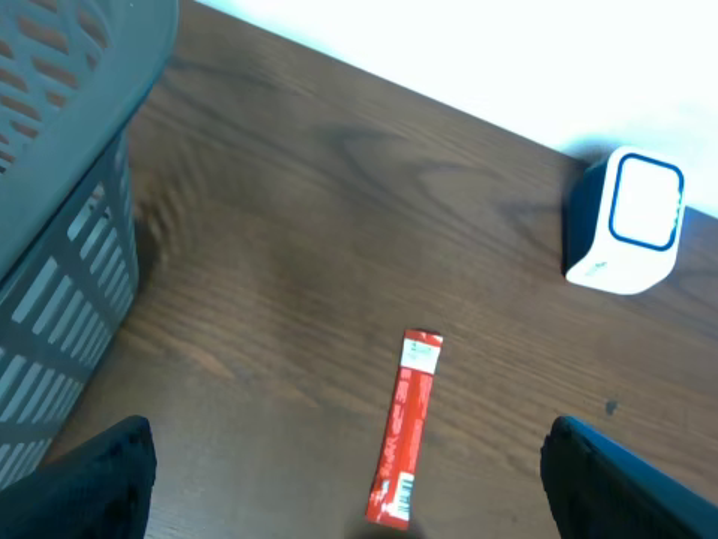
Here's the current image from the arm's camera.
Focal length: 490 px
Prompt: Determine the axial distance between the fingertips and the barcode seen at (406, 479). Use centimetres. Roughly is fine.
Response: 20 cm

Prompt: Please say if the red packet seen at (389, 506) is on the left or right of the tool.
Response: right

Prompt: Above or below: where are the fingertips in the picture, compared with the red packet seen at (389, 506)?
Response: above

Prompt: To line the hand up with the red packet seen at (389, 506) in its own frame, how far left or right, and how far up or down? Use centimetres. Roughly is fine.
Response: right 3 cm, down 26 cm

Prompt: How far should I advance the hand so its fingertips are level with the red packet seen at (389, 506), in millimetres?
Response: 187 mm

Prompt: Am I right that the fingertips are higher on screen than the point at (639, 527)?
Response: yes

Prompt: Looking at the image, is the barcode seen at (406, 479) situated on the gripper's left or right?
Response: right

